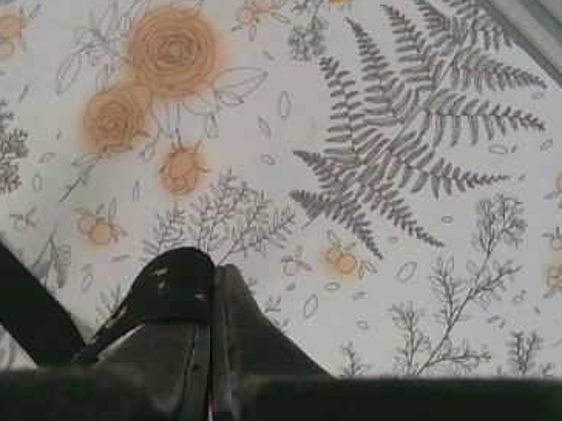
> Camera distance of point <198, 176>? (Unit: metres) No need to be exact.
Estimated at 0.27 metres.
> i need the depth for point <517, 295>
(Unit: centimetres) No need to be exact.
Its depth is about 28 centimetres.
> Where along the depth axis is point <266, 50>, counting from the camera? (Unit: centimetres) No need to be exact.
About 28 centimetres.
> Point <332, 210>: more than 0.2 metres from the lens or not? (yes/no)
Yes.
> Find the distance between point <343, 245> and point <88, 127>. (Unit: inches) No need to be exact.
The distance is about 5 inches.
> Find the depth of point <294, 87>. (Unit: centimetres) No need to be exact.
28 centimetres.
